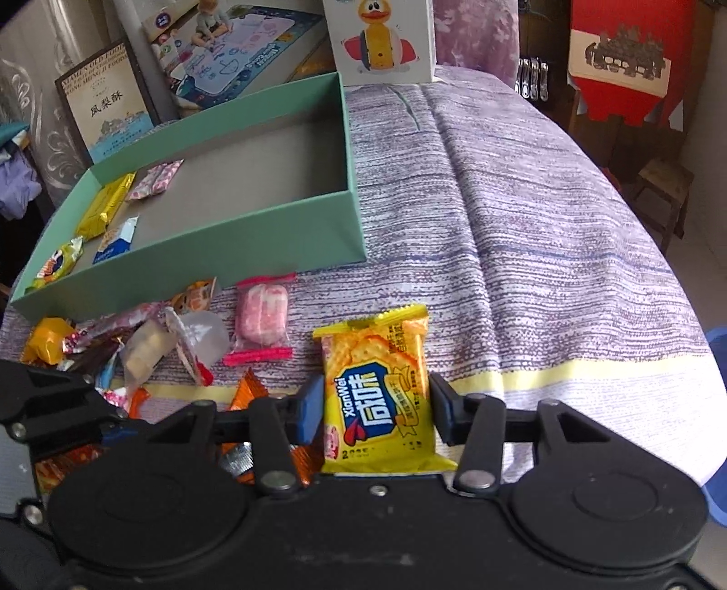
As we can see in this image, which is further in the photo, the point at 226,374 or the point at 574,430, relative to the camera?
the point at 226,374

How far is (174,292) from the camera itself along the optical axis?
8.61 inches

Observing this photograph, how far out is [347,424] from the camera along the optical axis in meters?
0.13

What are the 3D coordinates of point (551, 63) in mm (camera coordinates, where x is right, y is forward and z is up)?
(436, 605, 590)

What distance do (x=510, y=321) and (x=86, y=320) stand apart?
35.1 centimetres

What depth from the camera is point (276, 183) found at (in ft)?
0.93

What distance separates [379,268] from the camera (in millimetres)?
214

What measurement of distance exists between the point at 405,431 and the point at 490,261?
4.95 inches

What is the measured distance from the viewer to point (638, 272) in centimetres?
20.6

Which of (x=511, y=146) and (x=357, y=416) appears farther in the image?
(x=511, y=146)

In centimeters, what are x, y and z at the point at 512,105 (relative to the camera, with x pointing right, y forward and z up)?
(18.1, 37.0, 25.9)

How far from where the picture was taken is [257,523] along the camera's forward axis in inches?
1.71

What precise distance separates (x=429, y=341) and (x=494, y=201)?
0.408ft

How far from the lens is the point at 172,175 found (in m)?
0.33

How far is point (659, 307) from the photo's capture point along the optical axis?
187mm

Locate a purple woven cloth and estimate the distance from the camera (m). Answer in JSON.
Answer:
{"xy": [523, 191], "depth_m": 0.249}

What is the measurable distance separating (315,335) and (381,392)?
0.138 feet

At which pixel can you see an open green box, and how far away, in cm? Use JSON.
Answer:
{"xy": [255, 241], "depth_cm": 19.3}

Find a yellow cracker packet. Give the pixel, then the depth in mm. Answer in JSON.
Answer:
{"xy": [380, 386], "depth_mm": 133}

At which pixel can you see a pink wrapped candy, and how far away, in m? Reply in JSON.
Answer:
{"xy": [261, 316], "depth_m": 0.191}
